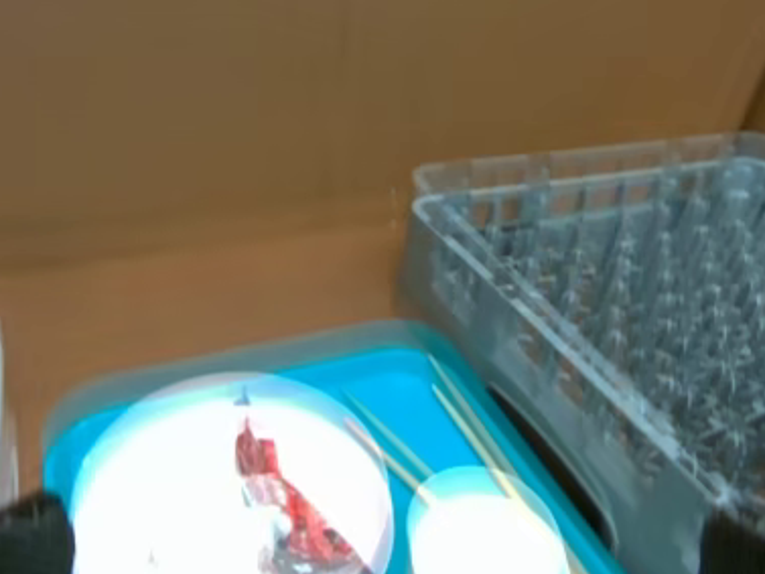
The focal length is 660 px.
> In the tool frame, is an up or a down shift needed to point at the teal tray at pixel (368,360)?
down
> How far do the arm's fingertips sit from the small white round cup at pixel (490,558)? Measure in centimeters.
25.1 centimeters
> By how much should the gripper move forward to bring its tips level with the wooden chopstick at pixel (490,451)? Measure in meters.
0.313 meters
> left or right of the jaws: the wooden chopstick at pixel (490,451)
right
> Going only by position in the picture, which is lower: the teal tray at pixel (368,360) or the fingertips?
the fingertips
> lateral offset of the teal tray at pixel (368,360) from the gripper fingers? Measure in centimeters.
left 1.7 centimeters
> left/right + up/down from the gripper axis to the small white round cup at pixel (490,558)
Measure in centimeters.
right 5.0 centimeters and down 18.6 centimeters
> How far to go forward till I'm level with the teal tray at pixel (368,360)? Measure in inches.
15.3 inches
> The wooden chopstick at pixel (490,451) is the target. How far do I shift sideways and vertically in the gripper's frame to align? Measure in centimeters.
right 7.4 centimeters and down 24.3 centimeters
